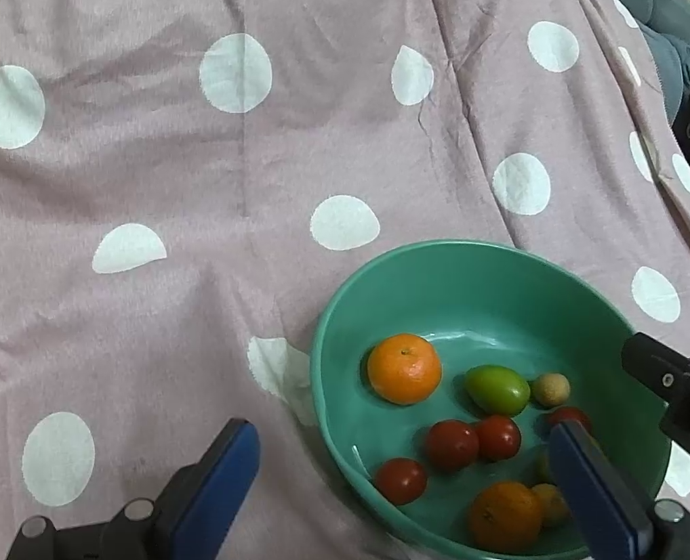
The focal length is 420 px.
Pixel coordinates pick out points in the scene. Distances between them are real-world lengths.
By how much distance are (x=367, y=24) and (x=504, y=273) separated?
274 millimetres

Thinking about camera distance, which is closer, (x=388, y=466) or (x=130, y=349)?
(x=388, y=466)

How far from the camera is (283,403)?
0.221 metres

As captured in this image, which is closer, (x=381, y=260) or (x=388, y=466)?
(x=388, y=466)

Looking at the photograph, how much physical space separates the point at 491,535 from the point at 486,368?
110 millimetres

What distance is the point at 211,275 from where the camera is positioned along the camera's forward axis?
297mm

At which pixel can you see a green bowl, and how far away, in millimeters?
(408, 271), 259 millimeters

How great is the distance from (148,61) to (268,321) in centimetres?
23.0

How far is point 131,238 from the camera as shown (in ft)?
1.085

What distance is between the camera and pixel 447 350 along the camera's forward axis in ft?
0.947

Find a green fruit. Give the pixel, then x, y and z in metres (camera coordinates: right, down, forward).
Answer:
[497, 389], at (0.094, 0.068, 0.239)

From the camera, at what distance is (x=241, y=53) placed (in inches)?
12.14

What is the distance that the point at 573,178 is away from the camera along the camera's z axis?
0.400 m

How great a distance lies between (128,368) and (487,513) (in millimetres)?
250

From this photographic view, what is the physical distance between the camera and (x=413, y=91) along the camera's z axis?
0.423 m

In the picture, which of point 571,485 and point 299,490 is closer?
point 571,485

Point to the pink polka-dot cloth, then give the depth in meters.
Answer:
(204, 175), 0.348 meters

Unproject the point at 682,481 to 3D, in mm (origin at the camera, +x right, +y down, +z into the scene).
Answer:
(277, 166, 231)

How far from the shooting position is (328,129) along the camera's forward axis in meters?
0.396

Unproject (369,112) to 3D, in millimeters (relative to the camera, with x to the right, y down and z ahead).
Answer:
(20, -174, 408)
